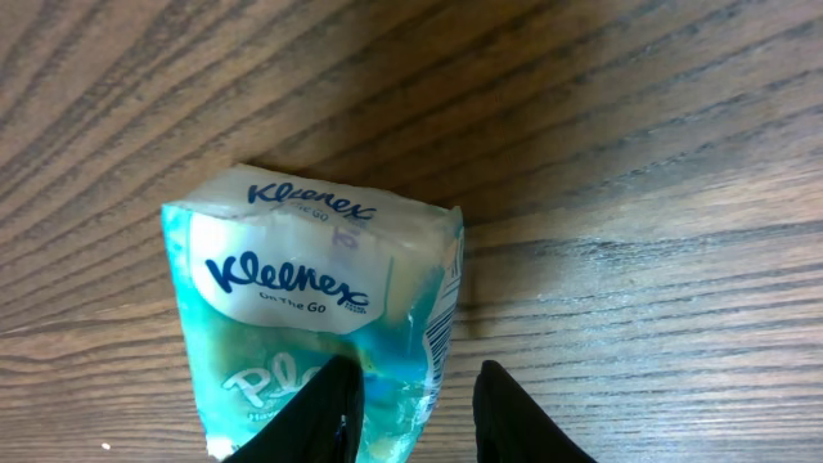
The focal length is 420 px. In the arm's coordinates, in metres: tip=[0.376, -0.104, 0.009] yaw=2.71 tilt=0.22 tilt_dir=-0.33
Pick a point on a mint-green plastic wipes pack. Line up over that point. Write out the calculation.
Mint-green plastic wipes pack: pixel (315, 263)
Where the gripper would land: (408, 380)
Gap right in the image ≈ -0.016 m
Gap up in the image ≈ 0.032 m
Image right, in the arm's axes = (cos(yaw), sin(yaw)) = (cos(2.71), sin(2.71)) = (-0.908, 0.418)
Image up, in the arm's axes = (-sin(yaw), cos(yaw)) = (-0.418, -0.908)
Move = gap right × image right + gap up × image up = -0.016 × (-0.908, 0.418) + 0.032 × (-0.418, -0.908) = (0.001, -0.036) m
Target = tip + move = (0.376, -0.104) + (0.001, -0.036) = (0.377, -0.140) m
Distance to move = √(0.001² + (-0.036)²) = 0.036 m
Lined up to begin with (within 0.02 m)? 0.036 ≥ 0.02, so no
